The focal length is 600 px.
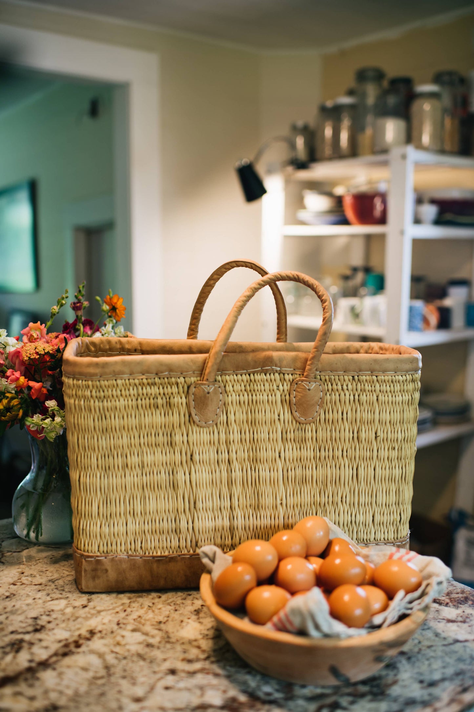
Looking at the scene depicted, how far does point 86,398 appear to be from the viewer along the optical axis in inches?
28.5

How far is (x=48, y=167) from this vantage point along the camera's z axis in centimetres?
376

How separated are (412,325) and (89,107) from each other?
216 centimetres

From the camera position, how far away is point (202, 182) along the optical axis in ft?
8.63

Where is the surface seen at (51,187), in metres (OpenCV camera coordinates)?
(-1.16, -1.06, 3.74)

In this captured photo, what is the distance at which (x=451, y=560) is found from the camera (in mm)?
2281

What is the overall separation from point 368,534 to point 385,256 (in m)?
1.92

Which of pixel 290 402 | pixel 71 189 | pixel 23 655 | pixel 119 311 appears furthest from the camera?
pixel 71 189

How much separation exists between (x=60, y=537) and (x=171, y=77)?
214 centimetres

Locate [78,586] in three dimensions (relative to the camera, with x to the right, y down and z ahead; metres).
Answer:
(-0.20, 0.30, 0.77)

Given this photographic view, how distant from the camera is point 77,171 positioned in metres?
3.38

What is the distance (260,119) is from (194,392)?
2.35m

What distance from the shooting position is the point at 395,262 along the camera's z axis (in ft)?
6.70

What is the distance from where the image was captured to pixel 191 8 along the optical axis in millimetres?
2229

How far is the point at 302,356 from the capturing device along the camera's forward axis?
753 millimetres

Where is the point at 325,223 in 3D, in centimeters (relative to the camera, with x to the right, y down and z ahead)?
(36, -53, 241)

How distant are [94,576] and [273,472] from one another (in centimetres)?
26

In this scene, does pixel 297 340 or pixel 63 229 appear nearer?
pixel 297 340

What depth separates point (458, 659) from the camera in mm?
644

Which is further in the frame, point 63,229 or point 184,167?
point 63,229

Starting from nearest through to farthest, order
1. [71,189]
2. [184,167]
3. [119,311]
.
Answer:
[119,311] < [184,167] < [71,189]

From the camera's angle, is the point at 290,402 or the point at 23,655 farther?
the point at 290,402

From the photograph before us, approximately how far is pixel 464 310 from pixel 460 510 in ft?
2.54
